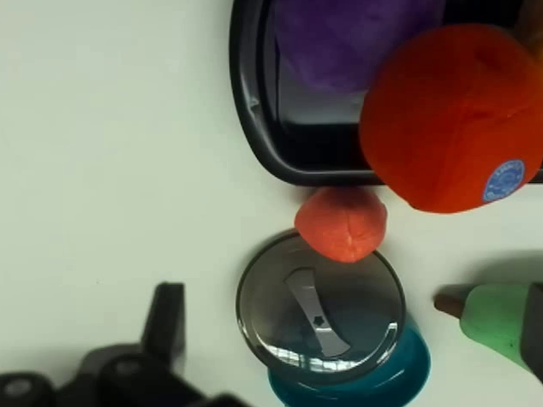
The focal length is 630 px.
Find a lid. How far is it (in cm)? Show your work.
Location: (319, 307)
Edge pixels: (237, 293), (400, 332)
Size in the image = √((400 - 237)² + (332 - 293)²) = 168 px
Physical size ≈ 11.0 cm
Distance from the camera = focal length · physical size / size in the image = 630 · 11.0 / 168 = 41.2 cm
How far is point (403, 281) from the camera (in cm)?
43.4
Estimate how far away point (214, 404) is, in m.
0.097
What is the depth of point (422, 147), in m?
0.256
